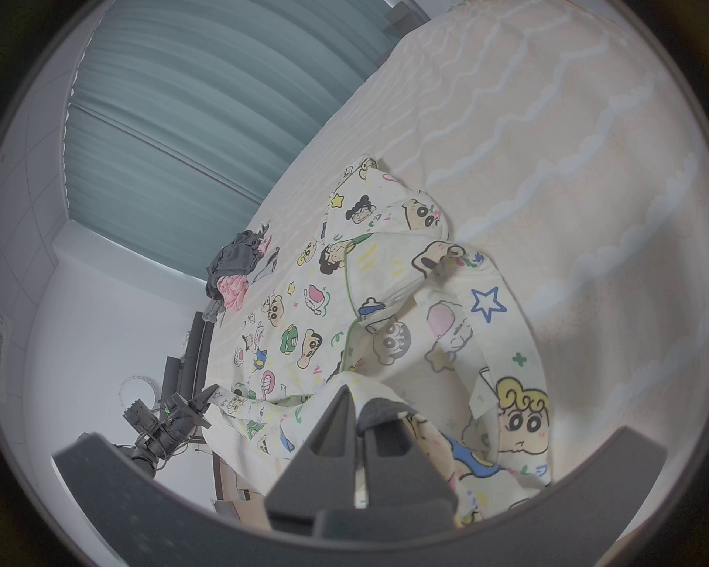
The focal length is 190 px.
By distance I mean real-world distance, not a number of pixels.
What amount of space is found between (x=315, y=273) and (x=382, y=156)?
0.723ft

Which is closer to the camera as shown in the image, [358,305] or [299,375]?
[358,305]

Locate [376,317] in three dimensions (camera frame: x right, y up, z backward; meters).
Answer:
(0.017, -0.026, -0.144)

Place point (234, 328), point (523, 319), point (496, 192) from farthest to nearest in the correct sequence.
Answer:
point (234, 328)
point (496, 192)
point (523, 319)

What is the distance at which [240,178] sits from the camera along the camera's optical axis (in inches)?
51.19

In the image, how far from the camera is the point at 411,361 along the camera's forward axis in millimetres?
138

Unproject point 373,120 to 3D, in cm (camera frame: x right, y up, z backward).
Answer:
(4.8, 39.6, -37.7)

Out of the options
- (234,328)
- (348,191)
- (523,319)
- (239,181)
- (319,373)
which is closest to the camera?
(523,319)

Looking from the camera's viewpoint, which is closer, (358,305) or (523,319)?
(523,319)

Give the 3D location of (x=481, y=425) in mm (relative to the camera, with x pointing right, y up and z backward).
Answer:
(76, -85, -85)

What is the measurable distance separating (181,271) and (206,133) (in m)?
1.839

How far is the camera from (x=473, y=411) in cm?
8.8

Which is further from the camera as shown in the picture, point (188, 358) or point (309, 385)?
point (188, 358)

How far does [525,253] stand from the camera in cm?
10.5

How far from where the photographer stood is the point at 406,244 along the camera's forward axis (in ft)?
0.420

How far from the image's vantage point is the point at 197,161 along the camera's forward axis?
107.9cm

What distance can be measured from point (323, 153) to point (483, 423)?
738 millimetres

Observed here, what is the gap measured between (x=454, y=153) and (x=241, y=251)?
2.276 ft

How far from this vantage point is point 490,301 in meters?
0.103

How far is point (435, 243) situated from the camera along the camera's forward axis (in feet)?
0.391

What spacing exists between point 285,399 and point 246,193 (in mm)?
1729

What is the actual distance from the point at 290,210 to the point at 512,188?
0.561 m

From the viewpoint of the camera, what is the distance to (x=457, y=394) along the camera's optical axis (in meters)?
0.103
